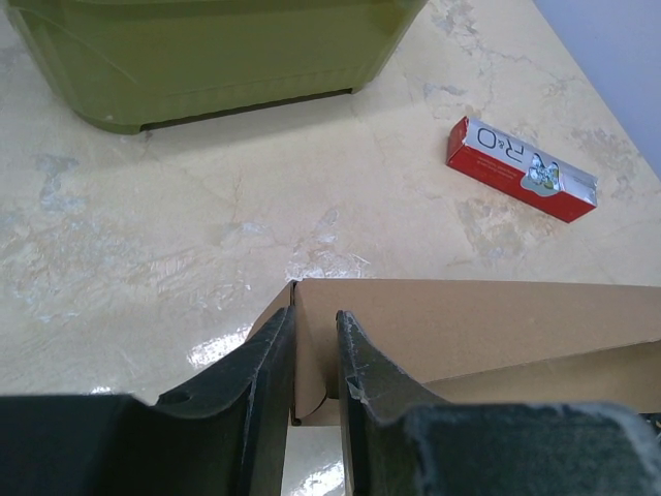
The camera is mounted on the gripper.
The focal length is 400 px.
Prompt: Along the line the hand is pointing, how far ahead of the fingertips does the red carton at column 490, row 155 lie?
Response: 29.9 cm

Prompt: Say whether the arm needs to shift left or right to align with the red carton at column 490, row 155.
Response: right

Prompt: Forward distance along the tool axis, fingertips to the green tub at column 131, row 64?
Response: 20.7 cm

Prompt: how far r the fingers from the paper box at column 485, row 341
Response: 7.4 cm

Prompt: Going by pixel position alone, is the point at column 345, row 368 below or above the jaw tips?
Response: below

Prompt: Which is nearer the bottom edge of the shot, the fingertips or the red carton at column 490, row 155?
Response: the fingertips

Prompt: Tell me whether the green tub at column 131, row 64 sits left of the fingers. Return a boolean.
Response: true

